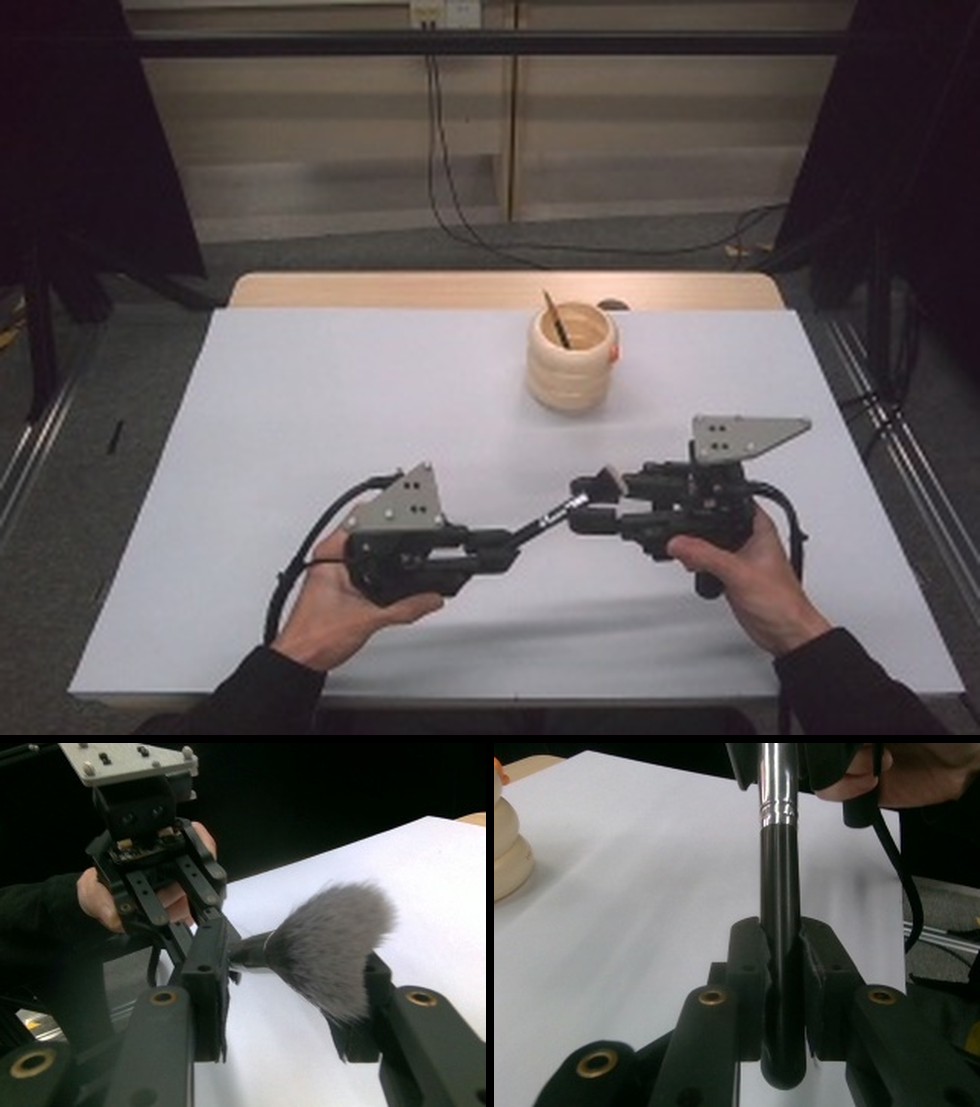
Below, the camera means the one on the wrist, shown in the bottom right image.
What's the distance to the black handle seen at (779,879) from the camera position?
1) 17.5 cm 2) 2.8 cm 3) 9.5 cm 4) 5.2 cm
3)
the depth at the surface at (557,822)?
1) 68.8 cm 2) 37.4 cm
2)
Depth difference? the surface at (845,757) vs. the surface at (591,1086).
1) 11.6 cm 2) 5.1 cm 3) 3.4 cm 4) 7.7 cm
4)
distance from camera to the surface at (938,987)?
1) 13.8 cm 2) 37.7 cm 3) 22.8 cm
2)
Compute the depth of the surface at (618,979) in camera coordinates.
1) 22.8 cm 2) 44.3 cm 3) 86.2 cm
1)
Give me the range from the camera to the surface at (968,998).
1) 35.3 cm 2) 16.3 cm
1)
